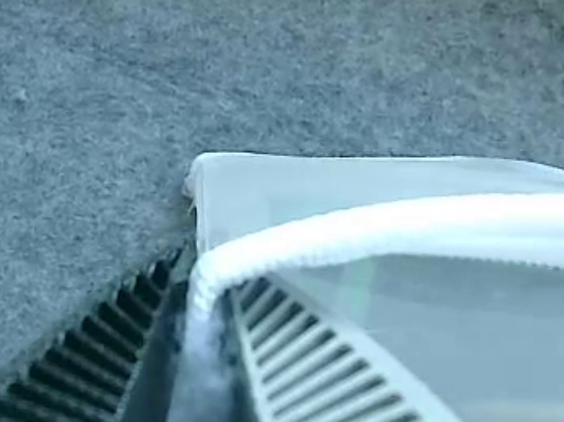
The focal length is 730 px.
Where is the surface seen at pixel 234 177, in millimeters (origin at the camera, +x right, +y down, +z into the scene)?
(-19, -14, 300)

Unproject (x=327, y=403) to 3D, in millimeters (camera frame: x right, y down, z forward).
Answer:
(6, 25, 100)

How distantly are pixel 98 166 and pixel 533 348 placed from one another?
187 millimetres

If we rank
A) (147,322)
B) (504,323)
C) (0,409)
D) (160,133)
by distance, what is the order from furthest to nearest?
(160,133) > (504,323) > (147,322) > (0,409)

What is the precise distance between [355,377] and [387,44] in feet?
0.83

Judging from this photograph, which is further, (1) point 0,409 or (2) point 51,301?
(2) point 51,301

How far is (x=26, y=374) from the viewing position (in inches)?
3.91

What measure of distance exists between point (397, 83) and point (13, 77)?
172 mm

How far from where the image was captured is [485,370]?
0.923 ft

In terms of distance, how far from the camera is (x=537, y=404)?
27.9cm

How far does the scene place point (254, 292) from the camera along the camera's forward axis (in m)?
0.12

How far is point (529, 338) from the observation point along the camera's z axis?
285mm

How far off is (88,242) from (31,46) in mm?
97

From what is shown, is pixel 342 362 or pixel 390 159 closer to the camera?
pixel 342 362

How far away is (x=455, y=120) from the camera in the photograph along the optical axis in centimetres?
32.6

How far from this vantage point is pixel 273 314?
0.12 metres

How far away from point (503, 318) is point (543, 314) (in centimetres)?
1.5

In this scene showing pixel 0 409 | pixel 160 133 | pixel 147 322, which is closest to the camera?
pixel 0 409

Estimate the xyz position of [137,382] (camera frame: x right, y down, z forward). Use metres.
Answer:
(-0.020, 0.024, 0.104)

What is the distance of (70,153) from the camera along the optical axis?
12.33 inches

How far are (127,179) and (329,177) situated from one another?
0.09 m

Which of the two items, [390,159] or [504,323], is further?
[390,159]

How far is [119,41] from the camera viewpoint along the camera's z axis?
1.073 ft
